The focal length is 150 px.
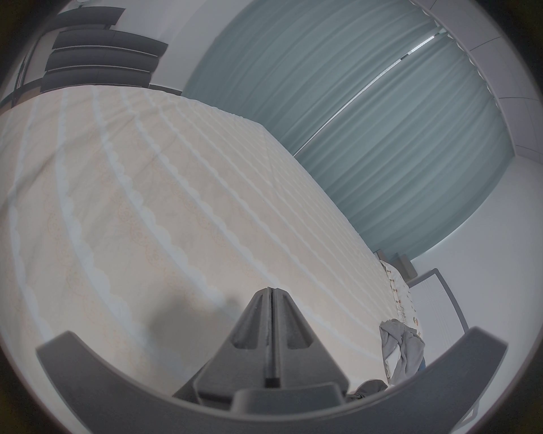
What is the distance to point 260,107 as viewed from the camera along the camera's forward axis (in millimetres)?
1146

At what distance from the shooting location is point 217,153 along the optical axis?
31.0cm

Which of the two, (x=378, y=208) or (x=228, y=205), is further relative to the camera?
(x=378, y=208)

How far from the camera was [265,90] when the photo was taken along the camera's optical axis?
42.03 inches

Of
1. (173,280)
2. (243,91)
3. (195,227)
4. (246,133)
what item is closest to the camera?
(173,280)

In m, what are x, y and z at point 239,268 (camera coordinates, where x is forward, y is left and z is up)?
(0.178, 0.040, -0.066)

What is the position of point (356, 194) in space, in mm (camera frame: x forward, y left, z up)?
(1182, -765, 198)

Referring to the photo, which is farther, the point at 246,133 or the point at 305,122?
the point at 305,122

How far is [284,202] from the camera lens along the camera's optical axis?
1.294ft

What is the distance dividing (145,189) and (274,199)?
275 millimetres

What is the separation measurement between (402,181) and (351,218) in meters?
0.581

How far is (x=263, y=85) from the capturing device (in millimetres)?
1051

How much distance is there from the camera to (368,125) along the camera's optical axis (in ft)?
3.039

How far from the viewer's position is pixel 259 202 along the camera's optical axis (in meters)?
0.306

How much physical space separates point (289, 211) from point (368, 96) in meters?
1.283

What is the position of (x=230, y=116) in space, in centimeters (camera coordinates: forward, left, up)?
(59.4, 19.2, 47.4)

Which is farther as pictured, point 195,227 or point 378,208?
point 378,208

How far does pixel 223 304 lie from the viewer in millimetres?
136

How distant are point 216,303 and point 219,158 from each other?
28.1cm

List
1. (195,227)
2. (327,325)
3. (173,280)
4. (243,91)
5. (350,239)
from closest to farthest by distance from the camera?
(173,280) → (195,227) → (327,325) → (350,239) → (243,91)

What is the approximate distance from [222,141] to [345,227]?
741 millimetres

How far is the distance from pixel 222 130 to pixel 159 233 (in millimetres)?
410

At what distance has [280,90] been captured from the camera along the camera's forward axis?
1028mm
